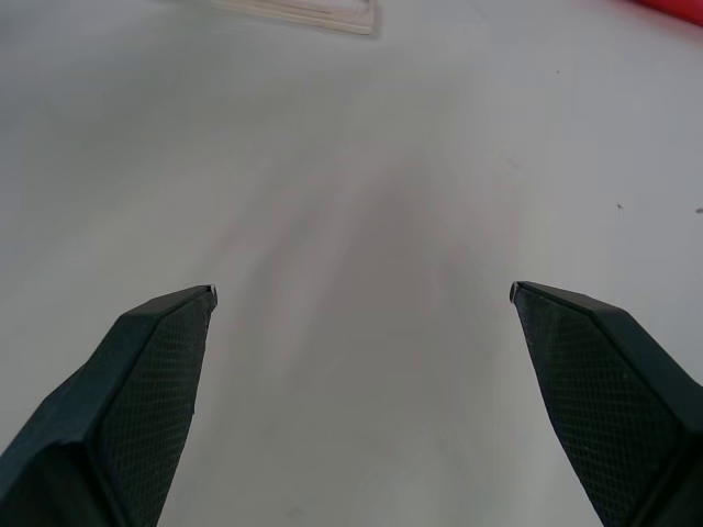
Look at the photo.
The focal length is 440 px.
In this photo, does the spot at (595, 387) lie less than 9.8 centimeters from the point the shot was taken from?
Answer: yes
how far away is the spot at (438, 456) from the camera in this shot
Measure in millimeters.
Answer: 136 millimeters
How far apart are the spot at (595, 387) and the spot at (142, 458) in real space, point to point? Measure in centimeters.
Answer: 7 centimeters
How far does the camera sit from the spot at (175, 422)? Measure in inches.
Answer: 3 inches
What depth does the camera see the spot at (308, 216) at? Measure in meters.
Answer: 0.20 meters
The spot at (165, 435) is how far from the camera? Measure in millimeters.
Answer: 73 millimeters
